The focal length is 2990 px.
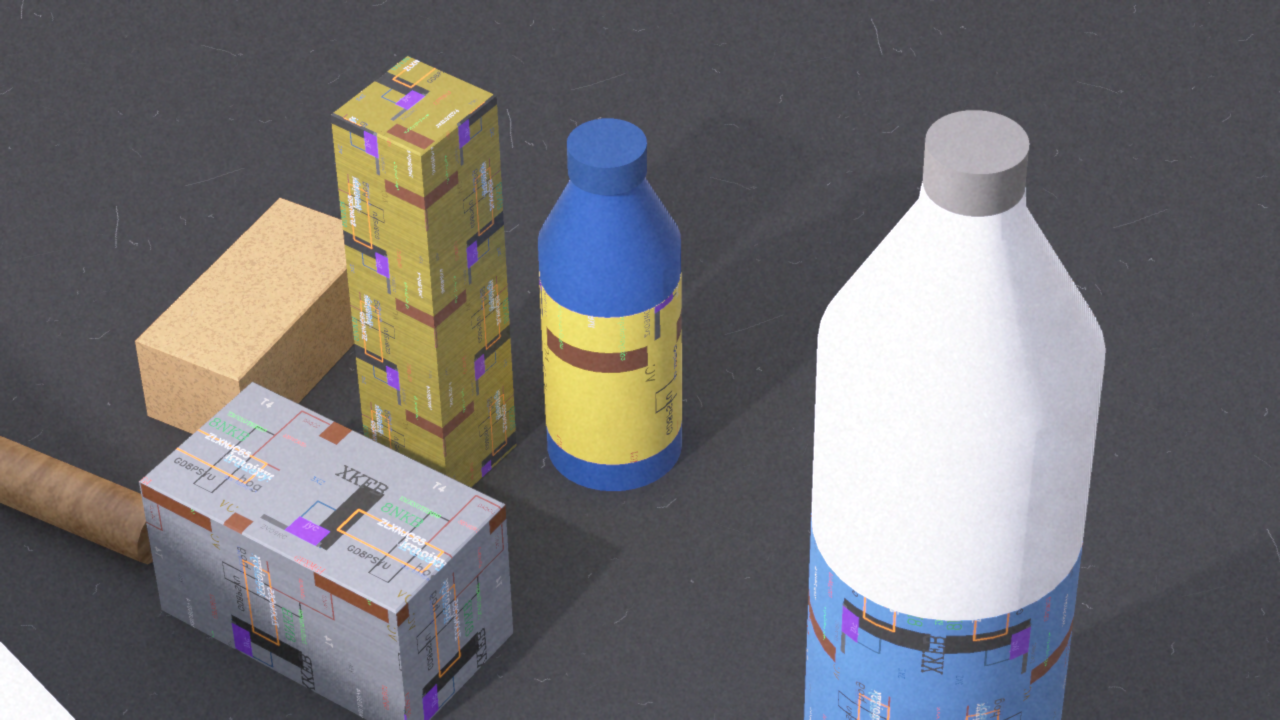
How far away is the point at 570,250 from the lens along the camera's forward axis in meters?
1.133

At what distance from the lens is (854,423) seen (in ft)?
2.970

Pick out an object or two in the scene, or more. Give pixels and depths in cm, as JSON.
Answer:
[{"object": "box", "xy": [252, 320], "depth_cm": 121.9}]

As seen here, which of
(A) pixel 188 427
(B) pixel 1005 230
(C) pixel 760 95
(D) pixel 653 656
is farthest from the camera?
(C) pixel 760 95

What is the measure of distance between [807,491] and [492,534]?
0.523ft

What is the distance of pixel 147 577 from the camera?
1.173 metres

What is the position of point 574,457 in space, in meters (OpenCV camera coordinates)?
(-0.026, 0.039, 1.199)

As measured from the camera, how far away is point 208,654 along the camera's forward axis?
114.2 centimetres

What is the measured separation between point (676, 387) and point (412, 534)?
0.150 meters

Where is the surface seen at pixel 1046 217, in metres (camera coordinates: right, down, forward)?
(0.180, -0.063, 1.329)

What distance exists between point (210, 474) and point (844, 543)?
11.11 inches

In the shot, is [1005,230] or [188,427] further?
[188,427]

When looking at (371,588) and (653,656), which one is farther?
(653,656)

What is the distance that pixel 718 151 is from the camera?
1.367 metres

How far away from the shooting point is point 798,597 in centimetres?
116.0

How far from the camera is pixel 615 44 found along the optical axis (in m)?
1.429

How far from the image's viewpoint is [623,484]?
1.203 meters

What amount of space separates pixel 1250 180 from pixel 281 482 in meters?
0.488
